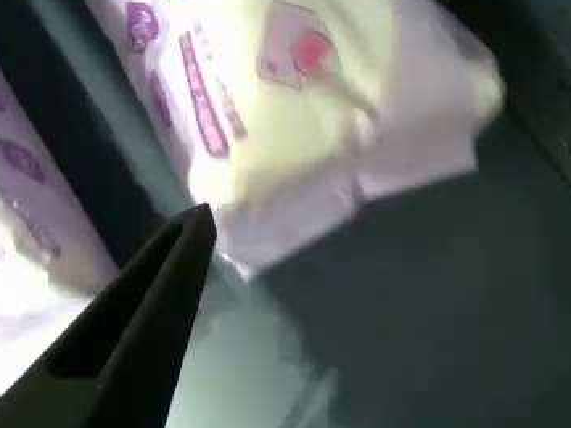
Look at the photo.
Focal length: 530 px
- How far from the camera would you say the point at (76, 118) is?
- 26.3 centimeters.
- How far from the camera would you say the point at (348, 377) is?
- 22.8 centimeters.
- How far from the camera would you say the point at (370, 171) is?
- 17.3 centimeters.
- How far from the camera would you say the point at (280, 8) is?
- 15.5 centimeters.
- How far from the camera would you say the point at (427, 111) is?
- 16.4 centimeters.
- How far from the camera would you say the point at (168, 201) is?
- 24.8 centimeters.
